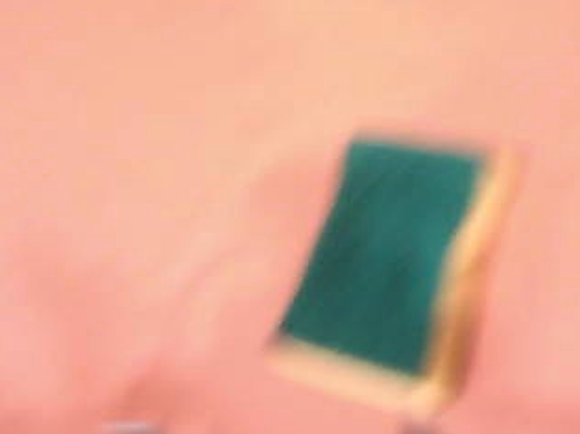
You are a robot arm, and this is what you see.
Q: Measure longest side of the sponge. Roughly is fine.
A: About 11 cm.
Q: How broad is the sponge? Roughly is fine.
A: About 7 cm.
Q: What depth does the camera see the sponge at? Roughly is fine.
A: About 33 cm.
